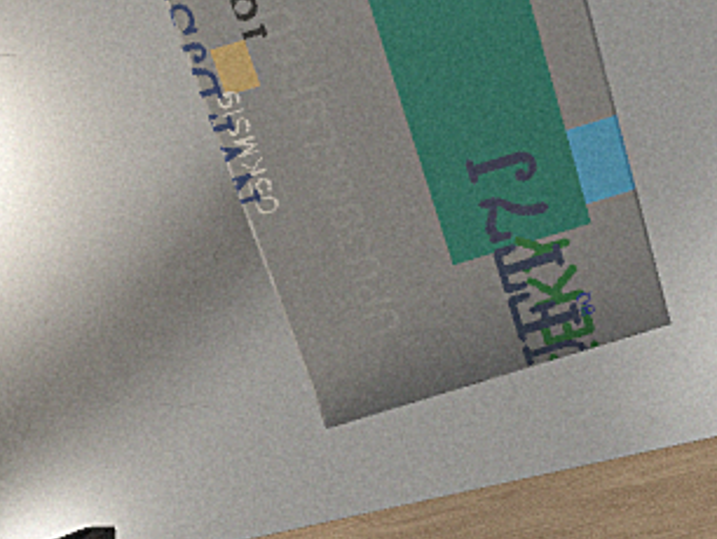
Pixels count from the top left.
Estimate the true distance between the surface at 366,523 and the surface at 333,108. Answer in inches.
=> Straight line: 48.7 inches.
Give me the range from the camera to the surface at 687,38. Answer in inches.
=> Roughly 7.9 inches from the viewpoint.
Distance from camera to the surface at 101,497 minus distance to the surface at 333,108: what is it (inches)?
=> Just about 5.5 inches.
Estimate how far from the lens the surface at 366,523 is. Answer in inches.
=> Close to 50.8 inches.
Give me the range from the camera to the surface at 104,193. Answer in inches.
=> Looks like 9.1 inches.
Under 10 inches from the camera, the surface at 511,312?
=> yes
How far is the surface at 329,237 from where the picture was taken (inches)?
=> It's about 5.2 inches away.
